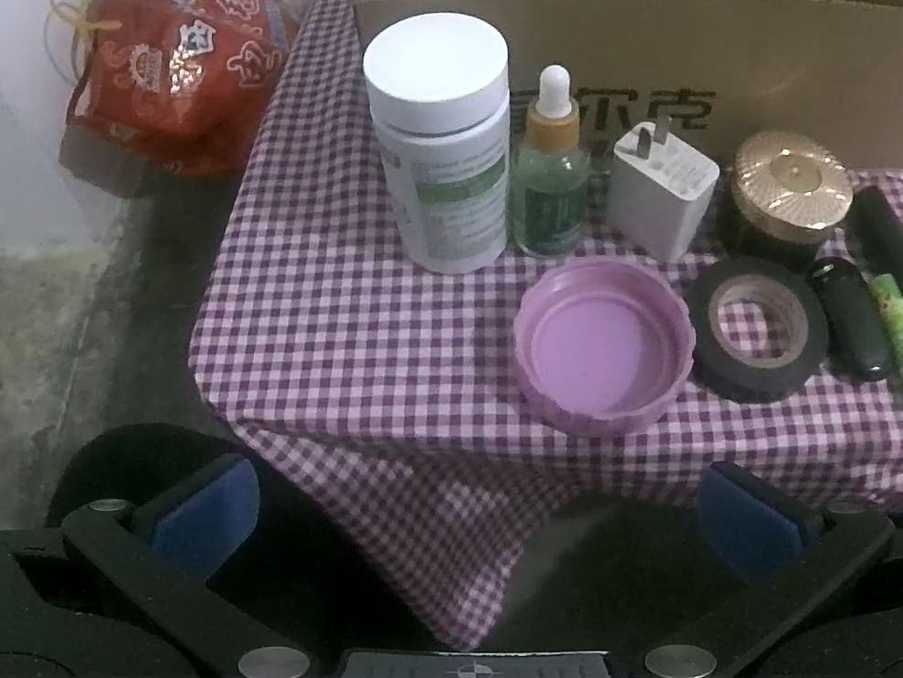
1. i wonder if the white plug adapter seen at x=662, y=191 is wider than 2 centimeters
yes
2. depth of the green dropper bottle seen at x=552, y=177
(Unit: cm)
roughly 25.8 centimeters
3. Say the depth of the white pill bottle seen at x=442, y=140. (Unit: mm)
roughly 231 millimeters
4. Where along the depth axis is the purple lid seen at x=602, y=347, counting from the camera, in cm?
roughly 27.4 centimeters
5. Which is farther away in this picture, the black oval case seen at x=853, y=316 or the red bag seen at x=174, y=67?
the red bag
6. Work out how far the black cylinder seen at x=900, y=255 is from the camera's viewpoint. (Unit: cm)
roughly 27.5 centimeters
